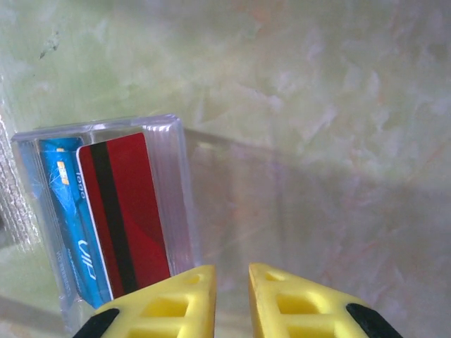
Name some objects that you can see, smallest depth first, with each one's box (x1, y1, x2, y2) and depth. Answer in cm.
1. red card: [78, 133, 170, 298]; 11.6 cm
2. blue card: [39, 137, 111, 308]; 12.6 cm
3. clear plastic box: [12, 115, 202, 332]; 14.0 cm

